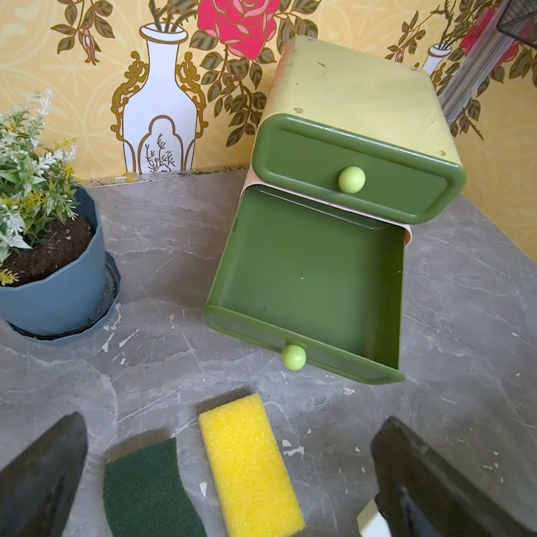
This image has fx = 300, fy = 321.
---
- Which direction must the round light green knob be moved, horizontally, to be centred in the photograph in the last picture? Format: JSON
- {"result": "left"}
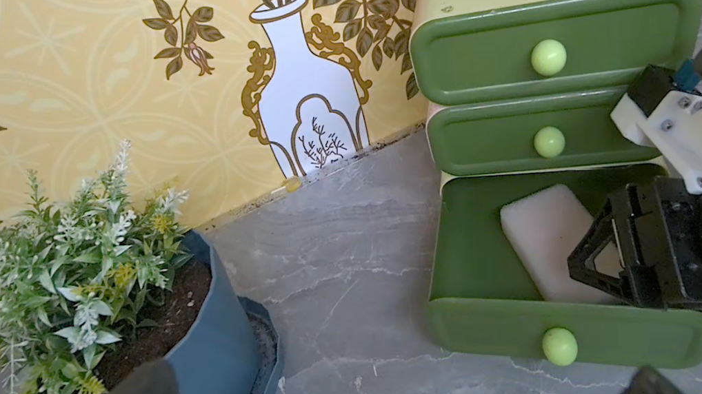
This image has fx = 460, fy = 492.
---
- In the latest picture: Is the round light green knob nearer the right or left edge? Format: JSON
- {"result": "right"}
